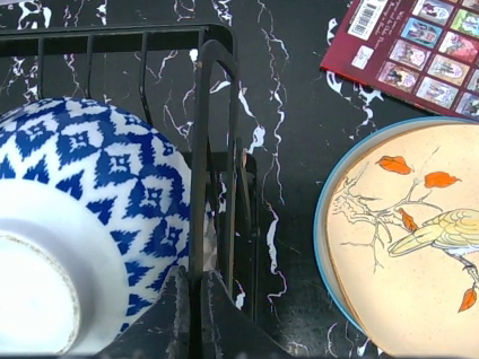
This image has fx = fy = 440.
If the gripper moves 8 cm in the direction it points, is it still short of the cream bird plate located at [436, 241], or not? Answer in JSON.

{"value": true}

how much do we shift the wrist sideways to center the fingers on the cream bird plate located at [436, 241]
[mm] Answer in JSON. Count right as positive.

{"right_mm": 196}

